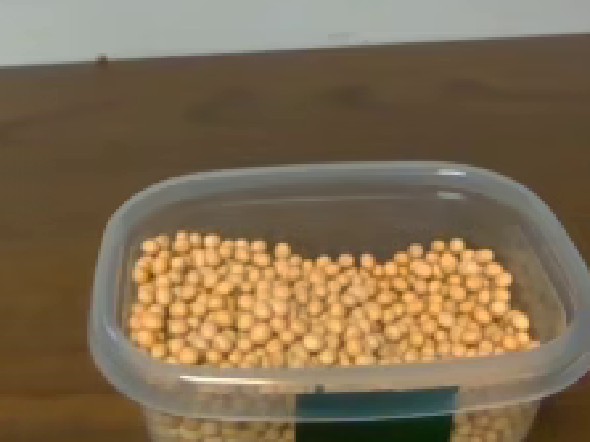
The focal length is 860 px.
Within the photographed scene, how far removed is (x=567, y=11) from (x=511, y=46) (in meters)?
0.046

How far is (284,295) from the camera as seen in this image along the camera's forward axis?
30.3 cm

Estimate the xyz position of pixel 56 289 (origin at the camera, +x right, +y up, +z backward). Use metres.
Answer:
(-0.111, -0.032, -0.391)

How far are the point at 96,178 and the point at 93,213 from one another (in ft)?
0.114

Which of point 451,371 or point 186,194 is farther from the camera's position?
point 186,194

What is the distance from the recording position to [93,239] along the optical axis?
423 mm

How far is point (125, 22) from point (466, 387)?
425 mm

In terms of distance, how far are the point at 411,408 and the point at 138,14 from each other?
0.420 m

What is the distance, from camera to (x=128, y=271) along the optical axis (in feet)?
0.972

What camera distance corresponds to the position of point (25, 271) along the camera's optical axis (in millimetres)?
402

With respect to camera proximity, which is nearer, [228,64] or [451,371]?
[451,371]

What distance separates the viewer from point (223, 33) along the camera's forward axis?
0.603 m

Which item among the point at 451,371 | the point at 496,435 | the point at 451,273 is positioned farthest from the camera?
the point at 451,273

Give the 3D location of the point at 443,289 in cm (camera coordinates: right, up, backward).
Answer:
(5.2, -2.4, -31.5)

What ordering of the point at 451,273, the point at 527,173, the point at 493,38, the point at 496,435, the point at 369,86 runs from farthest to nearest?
the point at 493,38, the point at 369,86, the point at 527,173, the point at 451,273, the point at 496,435

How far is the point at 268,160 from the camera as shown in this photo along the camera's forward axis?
488 millimetres

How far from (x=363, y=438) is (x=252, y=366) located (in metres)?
0.040

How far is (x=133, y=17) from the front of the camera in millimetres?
588

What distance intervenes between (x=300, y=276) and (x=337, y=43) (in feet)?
1.112

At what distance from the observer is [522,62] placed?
23.63 inches

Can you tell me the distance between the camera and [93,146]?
0.501 metres

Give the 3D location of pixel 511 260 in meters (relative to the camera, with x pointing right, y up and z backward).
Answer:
(0.078, -0.014, -0.322)
